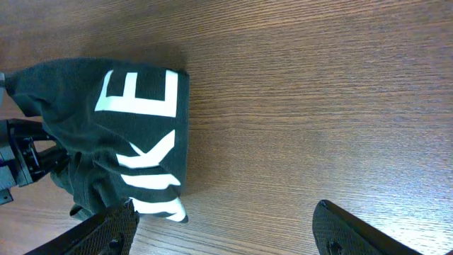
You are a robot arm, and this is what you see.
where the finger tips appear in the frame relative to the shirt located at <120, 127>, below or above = below
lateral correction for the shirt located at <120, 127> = left
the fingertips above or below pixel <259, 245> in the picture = above
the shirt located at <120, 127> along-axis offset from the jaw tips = 5 in
